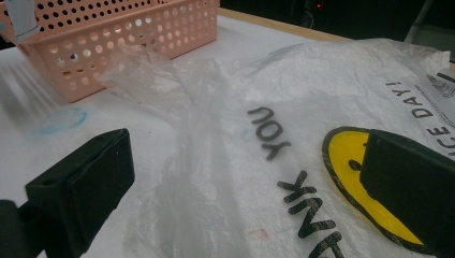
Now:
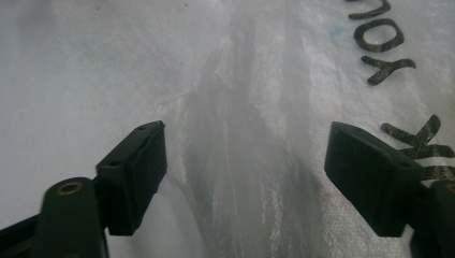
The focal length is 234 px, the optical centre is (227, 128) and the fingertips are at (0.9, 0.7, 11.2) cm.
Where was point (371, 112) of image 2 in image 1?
[270, 176]
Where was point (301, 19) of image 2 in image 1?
[222, 129]
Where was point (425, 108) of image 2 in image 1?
[298, 167]
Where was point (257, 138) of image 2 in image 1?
[198, 202]
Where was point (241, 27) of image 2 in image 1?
[183, 141]
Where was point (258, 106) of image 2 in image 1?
[197, 184]
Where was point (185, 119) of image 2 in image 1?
[155, 204]
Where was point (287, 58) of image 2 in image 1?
[213, 154]
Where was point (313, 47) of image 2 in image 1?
[231, 144]
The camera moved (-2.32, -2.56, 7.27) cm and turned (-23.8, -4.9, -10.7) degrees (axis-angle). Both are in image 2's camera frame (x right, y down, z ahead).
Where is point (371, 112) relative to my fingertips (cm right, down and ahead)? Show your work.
In image 1: (270, 176)
Lens distortion: small
Without the rotation = (270, 176) rotated by (23.8, 4.9, 10.7) degrees = (290, 87)
Parallax in x = 290 - 371 = -81 px
Pixels from centre = 290 - 227 = 63 px
Depth = (focal length * move right - pixels from centre * move ahead) / parallax = (234 * (-2.32) - 63 * 7.27) / (-81) = (-542.88 - 458.01) / (-81) = -1000.89 / (-81) = 12.4 cm
Right of the camera = (x - centre x) * depth / focal length = (371 - 227) * 12.4 / 234 = 7.6 cm
Down from the camera = (y - centre y) * depth / focal length = (112 - 128) * 12.4 / 234 = -0.8 cm
From the fingertips = (right, down, depth) - fingertips = (7.6, -0.8, 12.4) - (0.9, 0.7, 11.2) = (6.7, -1.5, 1.2) cm
Between the fingers? no
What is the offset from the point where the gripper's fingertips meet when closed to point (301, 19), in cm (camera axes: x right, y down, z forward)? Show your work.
In image 1: (222, 129)
Lens distortion: small
Without the rotation = (222, 129) rotated by (23.8, 4.9, 10.7) degrees = (252, 27)
Parallax in x = 252 - 301 = -49 px
Pixels from centre = 252 - 227 = 25 px
Depth = (focal length * move right - pixels from centre * move ahead) / parallax = (234 * (-2.32) - 25 * 7.27) / (-49) = (-542.88 - 181.75) / (-49) = -724.63 / (-49) = 14.8 cm
Right of the camera = (x - centre x) * depth / focal length = (301 - 227) * 14.8 / 234 = 4.7 cm
Down from the camera = (y - centre y) * depth / focal length = (19 - 128) * 14.8 / 234 = -6.9 cm
From the fingertips = (right, down, depth) - fingertips = (4.7, -6.9, 14.8) - (0.9, 0.7, 11.2) = (3.8, -7.6, 3.6) cm
Between the fingers? no
